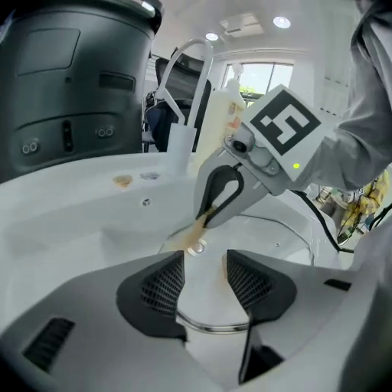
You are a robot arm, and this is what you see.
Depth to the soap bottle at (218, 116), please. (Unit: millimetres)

249 millimetres

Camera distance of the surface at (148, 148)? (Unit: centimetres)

92.2 centimetres

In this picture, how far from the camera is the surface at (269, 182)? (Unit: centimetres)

12.0 centimetres

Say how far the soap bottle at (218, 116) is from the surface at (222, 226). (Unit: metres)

0.322 metres

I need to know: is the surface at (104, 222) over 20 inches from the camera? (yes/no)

no

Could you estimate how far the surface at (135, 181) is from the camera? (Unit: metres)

0.218 metres

